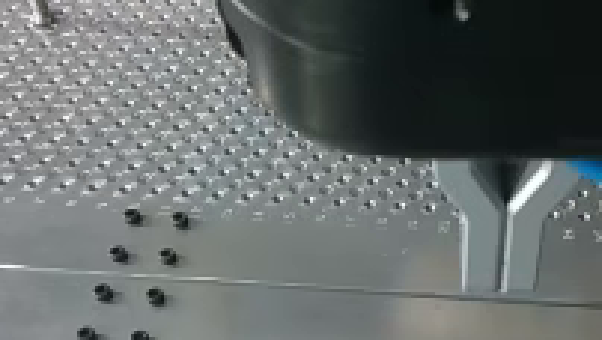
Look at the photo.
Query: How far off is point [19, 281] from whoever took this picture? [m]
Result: 0.570 metres.
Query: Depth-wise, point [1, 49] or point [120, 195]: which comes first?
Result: Point [120, 195].
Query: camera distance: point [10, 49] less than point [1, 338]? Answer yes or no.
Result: No.
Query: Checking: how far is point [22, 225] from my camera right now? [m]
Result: 0.601 metres.
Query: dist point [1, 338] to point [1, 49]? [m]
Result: 0.268 metres.
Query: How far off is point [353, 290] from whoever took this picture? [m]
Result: 0.542 metres.
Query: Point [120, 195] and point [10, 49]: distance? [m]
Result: 0.185 metres.
